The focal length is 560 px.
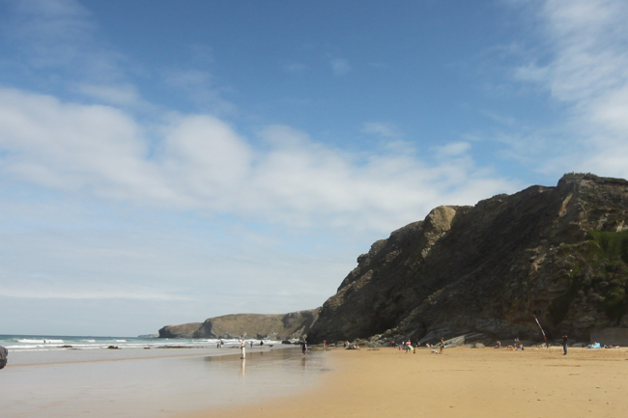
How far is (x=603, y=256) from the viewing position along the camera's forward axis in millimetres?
46419

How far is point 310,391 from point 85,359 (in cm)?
2748

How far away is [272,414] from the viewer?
11604 mm

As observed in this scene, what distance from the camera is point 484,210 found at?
240 ft

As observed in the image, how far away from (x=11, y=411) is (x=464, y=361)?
80.0 feet

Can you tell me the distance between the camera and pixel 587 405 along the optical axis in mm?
10923

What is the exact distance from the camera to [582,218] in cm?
5122

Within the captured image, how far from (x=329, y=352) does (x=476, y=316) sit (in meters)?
14.5

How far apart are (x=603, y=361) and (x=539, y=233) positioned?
31297mm

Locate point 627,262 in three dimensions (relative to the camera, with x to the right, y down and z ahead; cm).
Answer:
(2561, 460, 4425)

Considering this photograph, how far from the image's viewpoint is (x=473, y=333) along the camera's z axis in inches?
1965

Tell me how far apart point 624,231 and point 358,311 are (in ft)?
122

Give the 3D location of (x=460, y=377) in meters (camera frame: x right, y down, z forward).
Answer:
(5.43, 6.30, 19.49)

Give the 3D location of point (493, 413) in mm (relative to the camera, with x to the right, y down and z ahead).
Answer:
(3641, 4165, 10535)

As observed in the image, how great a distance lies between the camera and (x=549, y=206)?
194 feet

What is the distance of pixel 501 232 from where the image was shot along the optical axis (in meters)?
66.1

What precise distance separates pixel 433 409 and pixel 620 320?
35.2m

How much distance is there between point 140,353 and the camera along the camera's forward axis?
167ft
